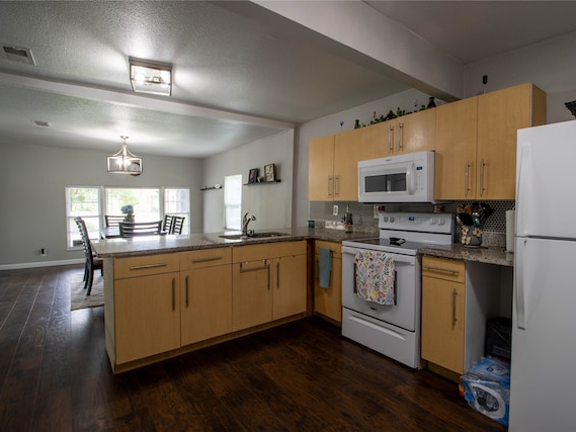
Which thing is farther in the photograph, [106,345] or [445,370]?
[106,345]

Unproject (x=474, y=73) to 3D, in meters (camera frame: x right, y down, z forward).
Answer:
(1.63, -1.25, 2.60)

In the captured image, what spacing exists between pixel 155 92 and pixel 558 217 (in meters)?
3.38

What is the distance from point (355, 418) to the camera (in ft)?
5.65

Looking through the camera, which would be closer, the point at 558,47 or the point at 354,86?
the point at 558,47

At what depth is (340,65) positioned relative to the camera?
8.46 ft

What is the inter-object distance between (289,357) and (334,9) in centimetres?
245

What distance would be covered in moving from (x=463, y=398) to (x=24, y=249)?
7544 mm

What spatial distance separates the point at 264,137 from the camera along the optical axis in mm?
5250

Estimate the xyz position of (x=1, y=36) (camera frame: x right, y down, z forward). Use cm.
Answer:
(-204, -128, 219)

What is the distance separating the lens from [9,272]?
18.3 ft

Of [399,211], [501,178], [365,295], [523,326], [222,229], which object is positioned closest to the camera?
[523,326]

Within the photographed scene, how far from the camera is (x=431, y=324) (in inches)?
83.9

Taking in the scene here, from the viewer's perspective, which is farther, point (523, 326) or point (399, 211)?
point (399, 211)

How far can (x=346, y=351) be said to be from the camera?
2499 millimetres

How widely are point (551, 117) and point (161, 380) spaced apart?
337cm

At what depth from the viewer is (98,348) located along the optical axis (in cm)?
264

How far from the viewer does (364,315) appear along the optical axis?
8.43ft

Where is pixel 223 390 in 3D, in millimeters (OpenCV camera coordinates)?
(-430, 1158, 2013)

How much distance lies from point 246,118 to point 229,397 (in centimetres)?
335

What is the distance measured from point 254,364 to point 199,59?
251 centimetres

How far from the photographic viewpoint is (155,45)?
2.29 metres

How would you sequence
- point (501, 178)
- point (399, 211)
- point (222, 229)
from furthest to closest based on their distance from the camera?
point (222, 229) > point (399, 211) > point (501, 178)
